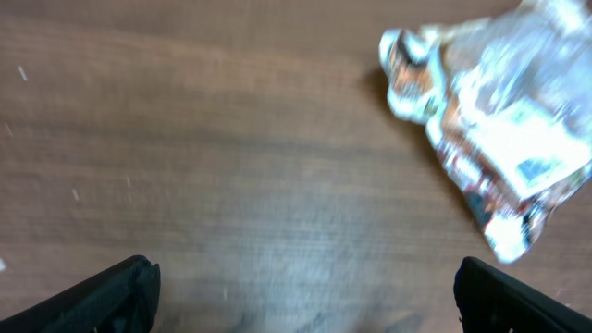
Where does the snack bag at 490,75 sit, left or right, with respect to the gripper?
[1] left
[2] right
[2] right
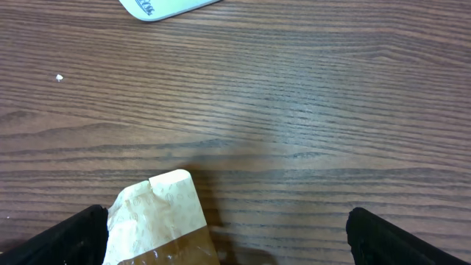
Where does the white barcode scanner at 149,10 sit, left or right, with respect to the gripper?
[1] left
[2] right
[1] left
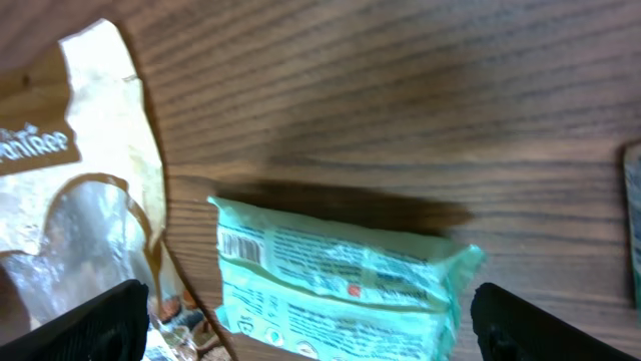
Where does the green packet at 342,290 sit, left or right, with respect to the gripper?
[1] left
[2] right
[2] right
